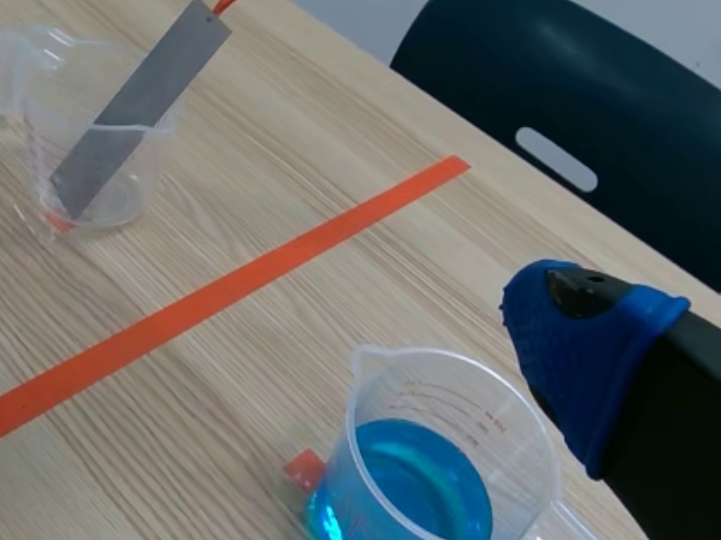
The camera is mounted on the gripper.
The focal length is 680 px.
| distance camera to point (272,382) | 37cm. |
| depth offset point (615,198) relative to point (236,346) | 36cm. |
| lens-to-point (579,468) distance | 41cm. |
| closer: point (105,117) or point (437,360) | Point (437,360). |
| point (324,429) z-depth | 37cm. |
